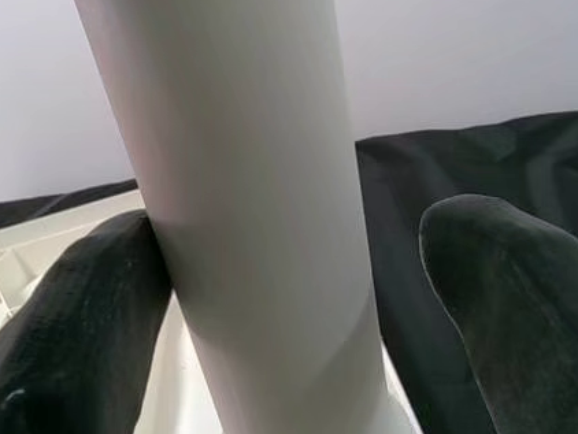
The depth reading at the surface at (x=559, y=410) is seven centimetres.
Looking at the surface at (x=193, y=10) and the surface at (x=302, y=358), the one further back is the surface at (x=302, y=358).
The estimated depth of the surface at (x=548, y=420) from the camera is seven centimetres.
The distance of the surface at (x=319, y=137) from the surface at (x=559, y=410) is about four centimetres.
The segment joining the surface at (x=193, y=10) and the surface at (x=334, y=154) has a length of three centimetres.
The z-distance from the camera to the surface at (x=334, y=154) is eight centimetres.
